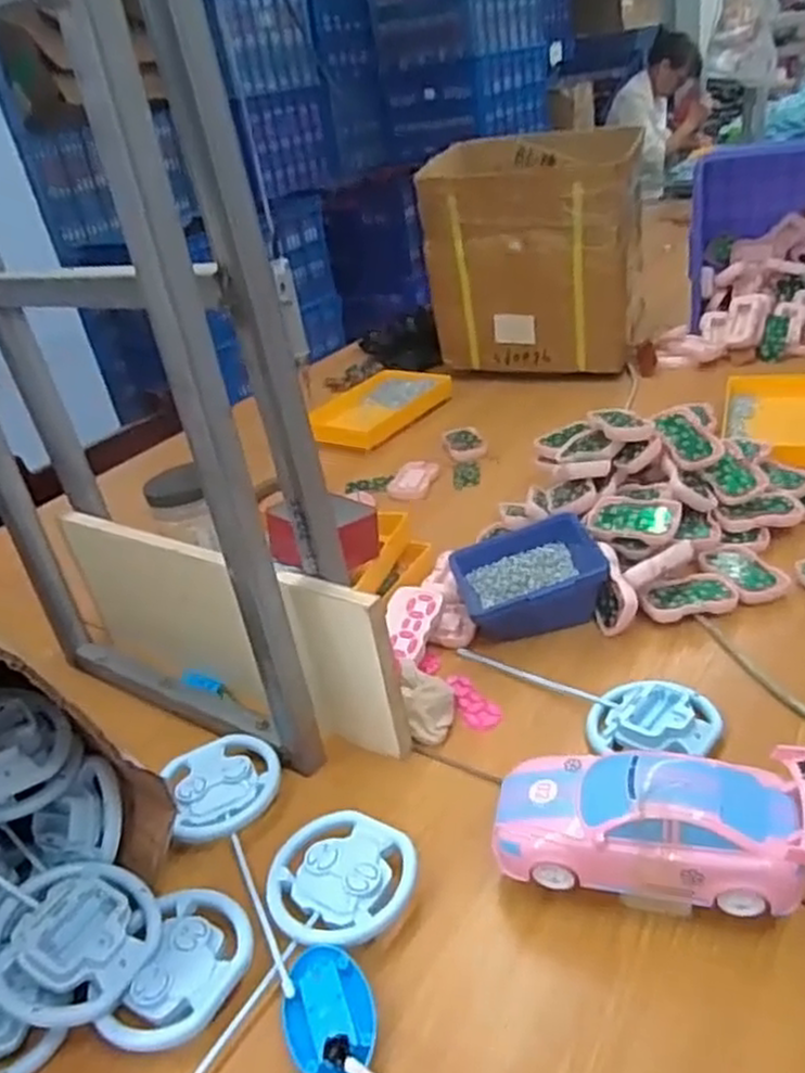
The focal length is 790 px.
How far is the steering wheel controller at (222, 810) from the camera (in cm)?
57.8
